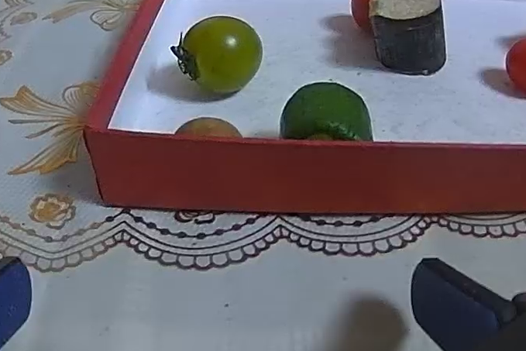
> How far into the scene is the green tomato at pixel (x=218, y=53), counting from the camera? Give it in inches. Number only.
9.2
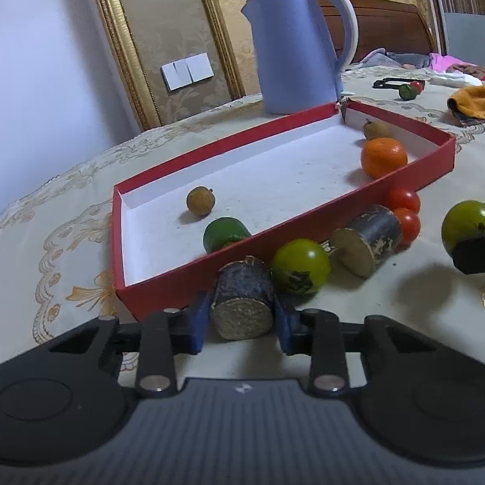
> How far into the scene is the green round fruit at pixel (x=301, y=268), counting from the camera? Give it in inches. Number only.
6.1
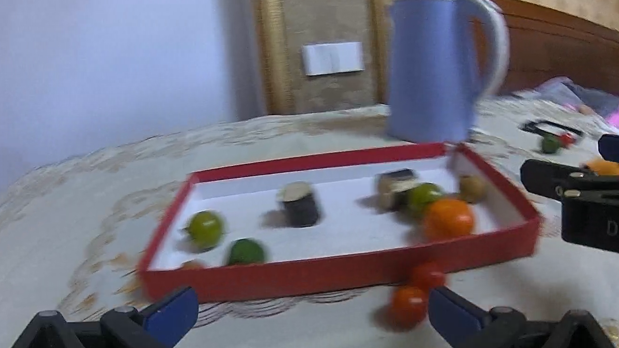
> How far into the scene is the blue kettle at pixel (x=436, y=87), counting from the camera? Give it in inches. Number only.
18.1
